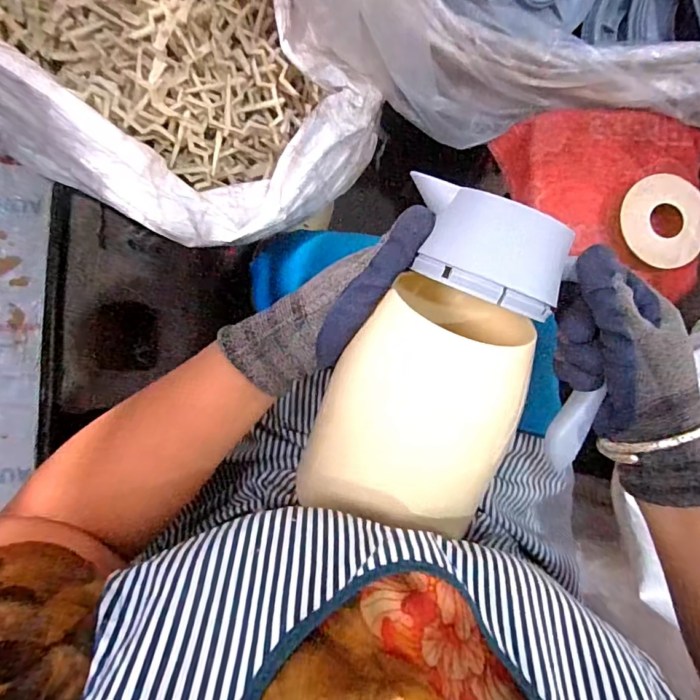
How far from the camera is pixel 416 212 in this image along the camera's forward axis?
0.267 metres

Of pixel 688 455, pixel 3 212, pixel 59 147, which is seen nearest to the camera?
pixel 688 455

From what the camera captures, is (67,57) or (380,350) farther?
(67,57)

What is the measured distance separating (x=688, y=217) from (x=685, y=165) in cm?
8.4

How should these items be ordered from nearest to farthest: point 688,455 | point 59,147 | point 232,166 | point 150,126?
point 688,455, point 59,147, point 150,126, point 232,166

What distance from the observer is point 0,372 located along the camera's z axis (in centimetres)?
71.8

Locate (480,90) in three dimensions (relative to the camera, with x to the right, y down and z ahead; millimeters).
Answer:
(151, -301, 507)

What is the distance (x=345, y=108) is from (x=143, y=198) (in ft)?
0.703

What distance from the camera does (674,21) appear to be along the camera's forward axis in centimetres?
48.6

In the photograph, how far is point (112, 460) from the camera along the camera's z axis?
0.314 m

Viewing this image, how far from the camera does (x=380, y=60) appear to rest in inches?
17.81

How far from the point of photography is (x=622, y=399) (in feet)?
0.913

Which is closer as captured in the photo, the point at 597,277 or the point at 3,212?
the point at 597,277

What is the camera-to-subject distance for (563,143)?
490 mm

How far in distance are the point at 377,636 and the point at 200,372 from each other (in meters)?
0.187

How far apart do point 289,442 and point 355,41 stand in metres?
0.388

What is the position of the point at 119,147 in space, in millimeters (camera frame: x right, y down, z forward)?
(-211, -188, 430)

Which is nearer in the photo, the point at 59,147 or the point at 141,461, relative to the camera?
the point at 141,461

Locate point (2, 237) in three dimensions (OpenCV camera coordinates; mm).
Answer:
(-504, -167, 700)

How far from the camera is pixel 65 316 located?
0.698 m

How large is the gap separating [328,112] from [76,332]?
0.500 m

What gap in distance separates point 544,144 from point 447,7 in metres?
0.174

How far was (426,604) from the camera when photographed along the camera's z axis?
0.843 ft
